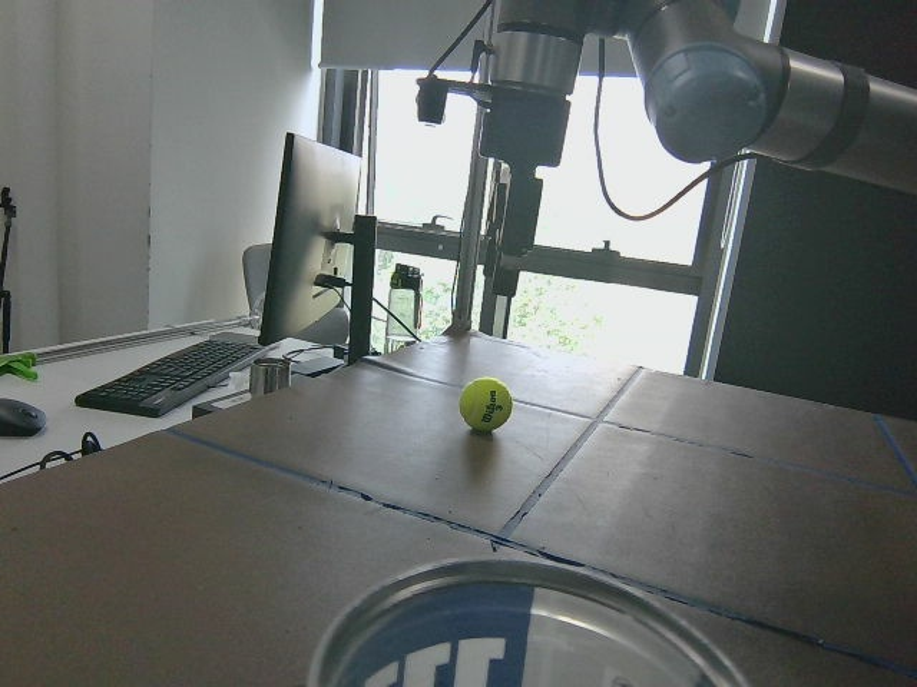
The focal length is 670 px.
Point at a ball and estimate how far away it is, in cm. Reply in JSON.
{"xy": [485, 401], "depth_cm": 82.0}
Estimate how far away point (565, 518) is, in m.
0.637
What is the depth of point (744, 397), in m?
1.165
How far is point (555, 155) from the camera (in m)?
0.563
